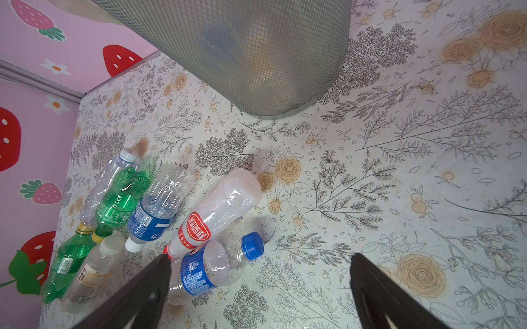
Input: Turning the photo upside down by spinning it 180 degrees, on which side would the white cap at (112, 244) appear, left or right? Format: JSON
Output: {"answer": "right"}
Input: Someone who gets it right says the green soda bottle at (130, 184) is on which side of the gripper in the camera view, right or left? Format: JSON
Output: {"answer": "left"}
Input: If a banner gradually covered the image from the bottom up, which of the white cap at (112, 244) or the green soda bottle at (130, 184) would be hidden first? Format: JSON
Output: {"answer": "the white cap"}
